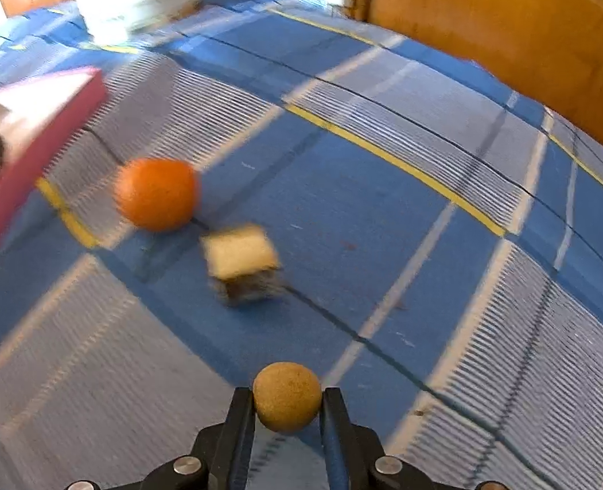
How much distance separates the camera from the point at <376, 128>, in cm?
22.9 cm, roughly.

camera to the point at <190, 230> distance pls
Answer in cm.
Roughly 17.7 cm from the viewpoint.

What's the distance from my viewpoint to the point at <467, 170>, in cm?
It's 21.3 cm away.

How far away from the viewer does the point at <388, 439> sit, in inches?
Somewhere near 4.9 in.

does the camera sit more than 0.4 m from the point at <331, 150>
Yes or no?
no

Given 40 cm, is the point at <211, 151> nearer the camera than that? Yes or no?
yes

